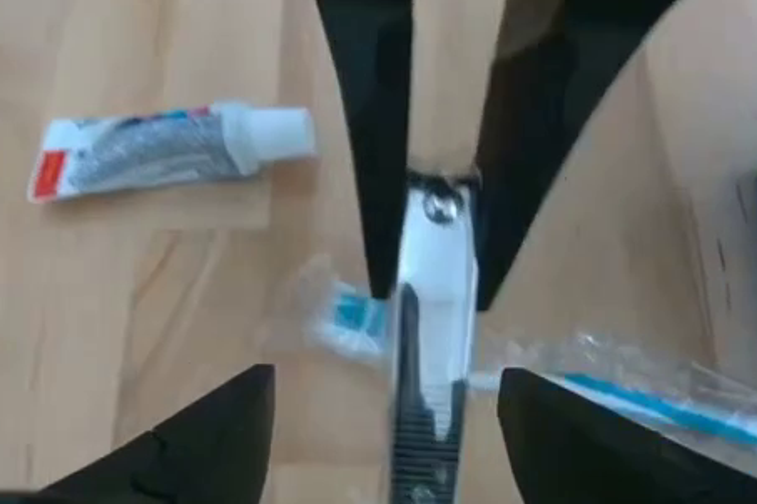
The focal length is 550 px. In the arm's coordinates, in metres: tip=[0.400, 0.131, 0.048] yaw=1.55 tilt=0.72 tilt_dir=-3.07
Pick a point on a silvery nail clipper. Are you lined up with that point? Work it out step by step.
Silvery nail clipper: at (435, 297)
Where the gripper would land if lowered vertically: (398, 385)
Error right in the image ~ 0.008 m
Error up in the image ~ 0.013 m
Image right, in the arm's axes = (cos(yaw), sin(yaw)) = (cos(1.55), sin(1.55)) = (0.021, 1.000)
Image up, in the arm's axes = (-sin(yaw), cos(yaw)) = (-1.000, 0.021)
Move = error right * image right + error up * image up = 0.008 * (0.021, 1.000) + 0.013 * (-1.000, 0.021) = (-0.013, 0.008) m
Target = tip + move = (0.400, 0.131) + (-0.013, 0.008) = (0.387, 0.139) m
Distance to move = sqrt((-0.013)**2 + 0.008**2) = 0.015 m
Lined up (within 0.02 m)? 0.015 < 0.02, so yes
